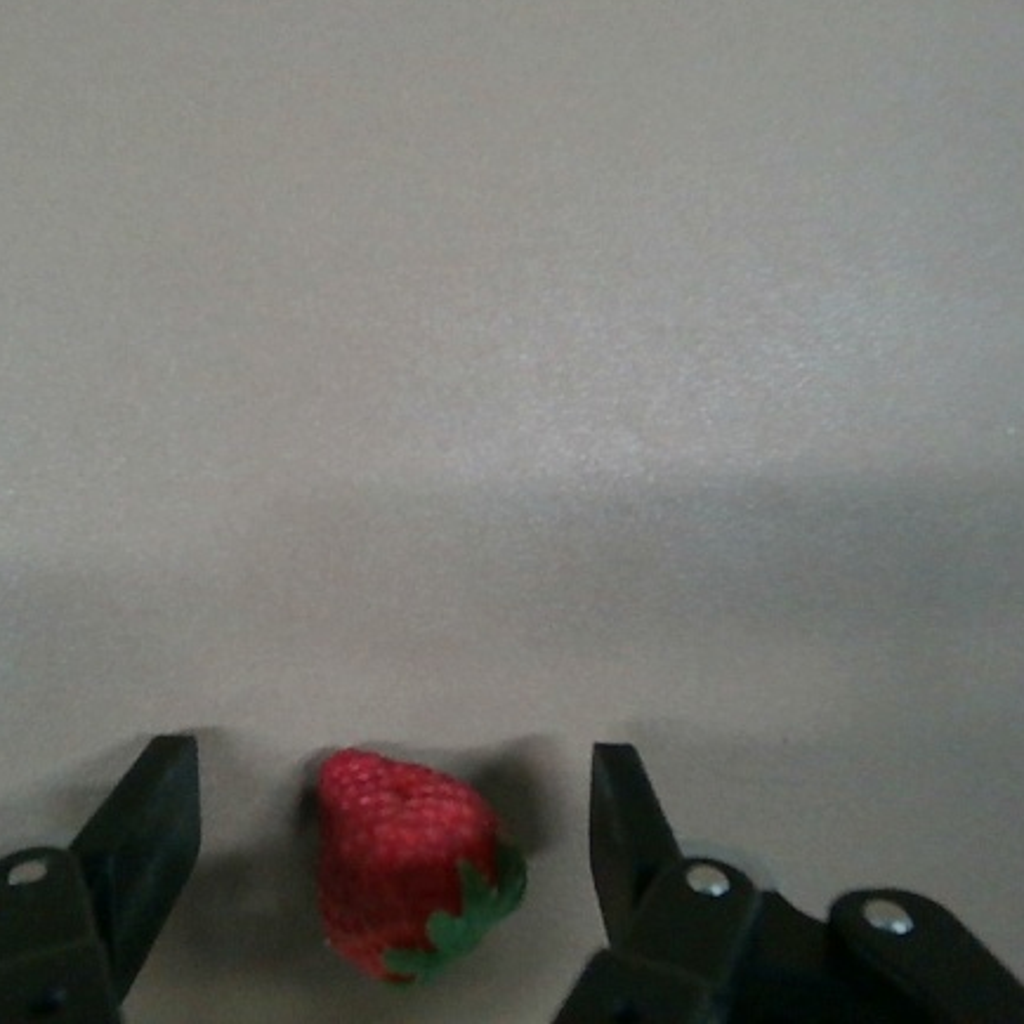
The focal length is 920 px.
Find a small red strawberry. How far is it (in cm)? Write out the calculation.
Location: (414, 869)
Opposite edges: (422, 768), (422, 977)
Size in the image = 977 - 768 = 209 px
True size: about 3.0 cm
Depth = focal length * true size / size in the image = 920 * 3.0 / 209 = 13.2 cm
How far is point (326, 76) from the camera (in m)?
0.164
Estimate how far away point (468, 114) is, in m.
0.169
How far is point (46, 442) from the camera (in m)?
0.151
